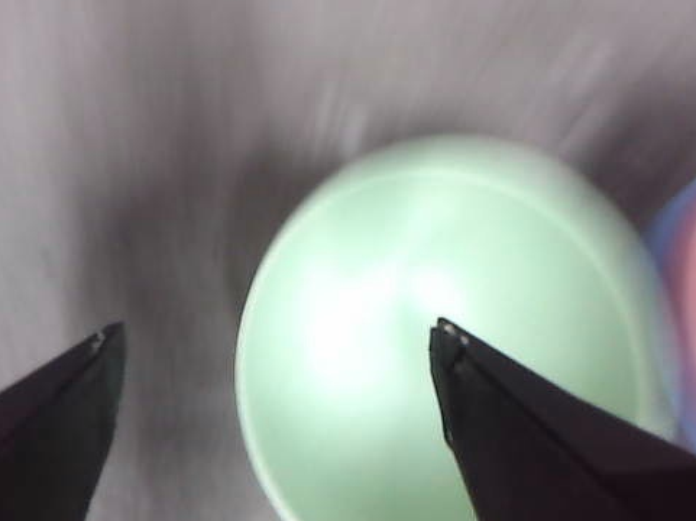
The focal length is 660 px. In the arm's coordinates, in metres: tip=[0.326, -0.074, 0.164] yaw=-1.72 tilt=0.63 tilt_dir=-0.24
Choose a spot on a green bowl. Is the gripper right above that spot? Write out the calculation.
Green bowl: pixel (385, 346)
Where the gripper would land: (262, 363)
Offset right in the picture ≈ 0.055 m
Offset up in the picture ≈ 0.009 m
Picture right, in the arm's axes = (cos(yaw), sin(yaw)) = (cos(-1.72), sin(-1.72)) = (-0.149, -0.989)
Picture up, in the arm's axes = (-sin(yaw), cos(yaw)) = (0.989, -0.149)
Move = offset right × picture right + offset up × picture up = 0.055 × (-0.149, -0.989) + 0.009 × (0.989, -0.149) = (0.001, -0.056) m
Goal = tip + move = (0.326, -0.074) + (0.001, -0.056) = (0.327, -0.130) m
Length of the move = √(0.001² + (-0.056)²) = 0.056 m
Lined up (within 0.02 m)? 0.056 ≥ 0.02, so no
